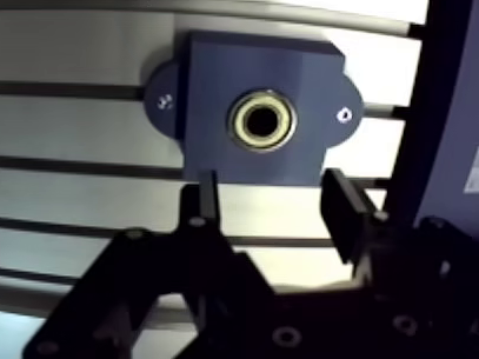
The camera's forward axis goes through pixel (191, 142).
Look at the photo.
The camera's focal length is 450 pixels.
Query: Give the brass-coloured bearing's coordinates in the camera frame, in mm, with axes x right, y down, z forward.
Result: (35, -10, 225)
